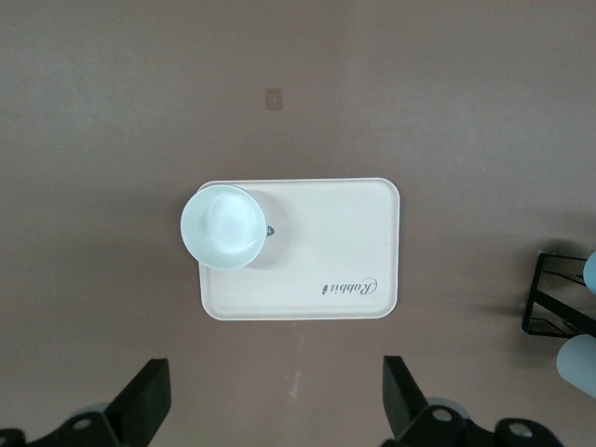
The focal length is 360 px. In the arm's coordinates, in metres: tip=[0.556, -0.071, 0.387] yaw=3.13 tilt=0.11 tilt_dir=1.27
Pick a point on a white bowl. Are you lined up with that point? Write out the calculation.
White bowl: pixel (222, 223)
Going straight down, the gripper lands at: (302, 217)
Gap right in the image: about -0.119 m
Gap up in the image: about -0.002 m
Image right, in the arm's axes = (cos(yaw), sin(yaw)) = (cos(3.13), sin(3.13)) = (-1.000, 0.012)
Image up, in the arm's axes = (-sin(yaw), cos(yaw)) = (-0.012, -1.000)
Move = gap right * image right + gap up * image up = -0.119 * (-1.000, 0.012) + (-0.002) * (-0.012, -1.000) = (0.119, 0.001) m
Target = tip + move = (0.556, -0.071) + (0.119, 0.001) = (0.675, -0.070) m
Distance to move = sqrt(0.119^2 + 0.001^2) = 0.119 m
Lined up (within 0.02 m)? 0.119 >= 0.02, so no
